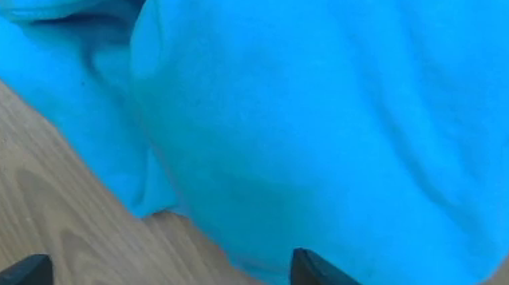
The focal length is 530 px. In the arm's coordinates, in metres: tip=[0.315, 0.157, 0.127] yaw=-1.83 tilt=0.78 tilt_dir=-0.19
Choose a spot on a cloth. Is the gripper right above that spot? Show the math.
Cloth: pixel (354, 67)
Spot straight below the gripper: (193, 215)
Gap right in the picture ~ 0.055 m
Gap up in the picture ~ 0.056 m
Picture right, in the arm's axes = (cos(yaw), sin(yaw)) = (cos(-1.83), sin(-1.83)) = (-0.256, -0.967)
Picture up, in the arm's axes = (-sin(yaw), cos(yaw)) = (0.967, -0.256)
Move = gap right * picture right + gap up * picture up = 0.055 * (-0.256, -0.967) + 0.056 * (0.967, -0.256) = (0.040, -0.068) m
Goal = tip + move = (0.315, 0.157) + (0.040, -0.068) = (0.355, 0.089) m
Distance to move = sqrt(0.040**2 + (-0.068)**2) = 0.079 m
Lined up (within 0.02 m)? 0.079 >= 0.02, so no
